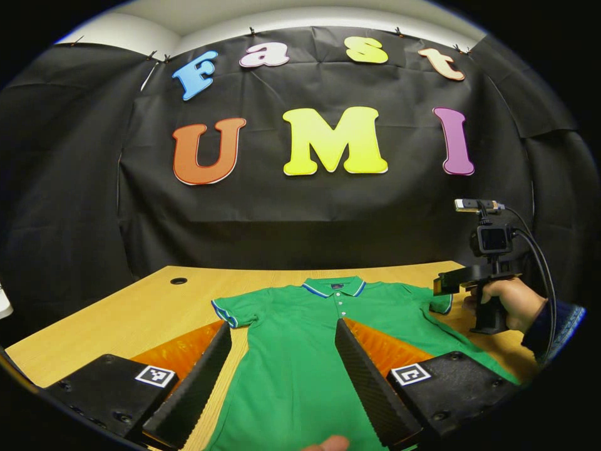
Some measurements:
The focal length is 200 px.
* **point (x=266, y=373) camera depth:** 0.20 m
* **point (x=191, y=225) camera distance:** 0.65 m
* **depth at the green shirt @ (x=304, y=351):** 0.25 m
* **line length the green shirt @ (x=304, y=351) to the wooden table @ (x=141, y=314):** 0.36 m
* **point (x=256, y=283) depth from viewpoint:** 0.53 m
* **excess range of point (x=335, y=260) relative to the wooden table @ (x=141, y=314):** 0.35 m
